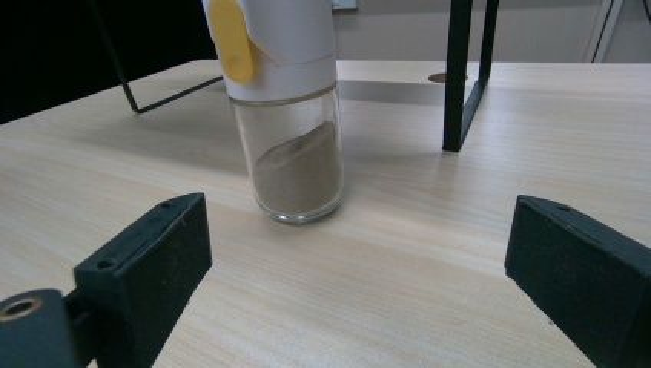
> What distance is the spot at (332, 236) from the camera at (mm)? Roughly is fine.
Approximately 233 millimeters.
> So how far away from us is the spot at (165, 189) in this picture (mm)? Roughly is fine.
Approximately 309 millimeters.
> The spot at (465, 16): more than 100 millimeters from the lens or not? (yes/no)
Yes.
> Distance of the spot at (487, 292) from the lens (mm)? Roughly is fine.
Approximately 183 millimeters.
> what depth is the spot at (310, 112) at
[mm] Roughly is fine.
Approximately 206 millimeters.
